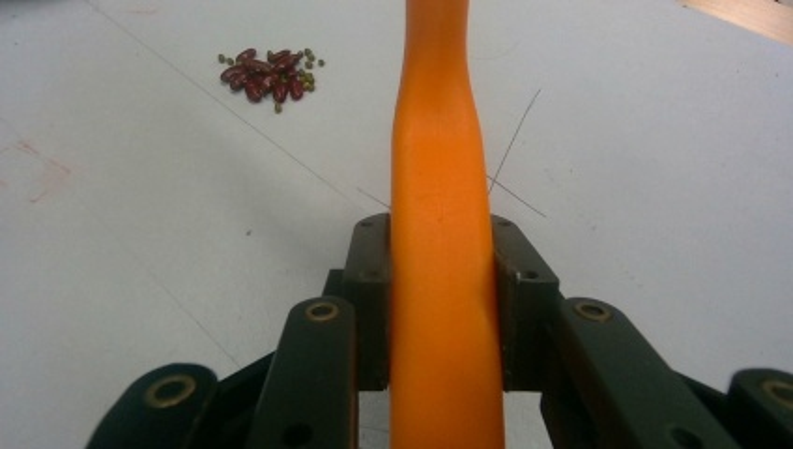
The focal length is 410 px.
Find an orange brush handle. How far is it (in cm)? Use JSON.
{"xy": [447, 408], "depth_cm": 7.5}
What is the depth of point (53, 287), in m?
0.186
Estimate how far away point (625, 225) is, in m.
0.213
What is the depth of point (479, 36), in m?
0.285
